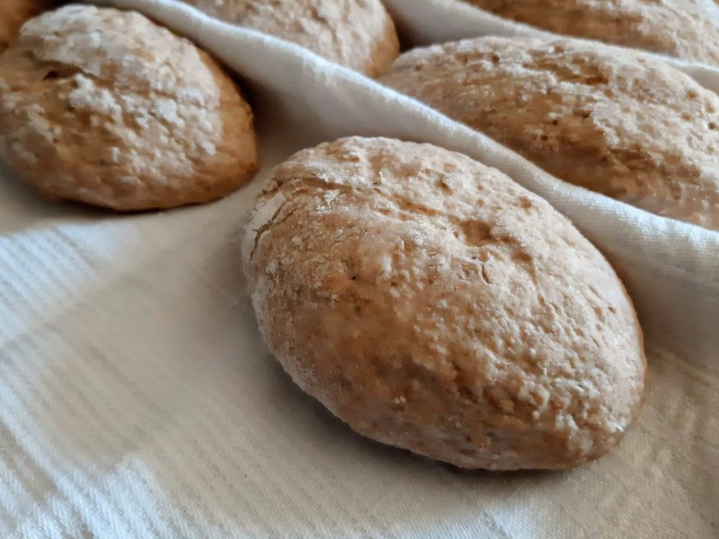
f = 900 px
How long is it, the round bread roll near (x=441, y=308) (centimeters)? 10.5 cm
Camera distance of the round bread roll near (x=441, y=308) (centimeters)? 21.3 cm
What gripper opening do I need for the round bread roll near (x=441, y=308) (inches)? 2.8 in
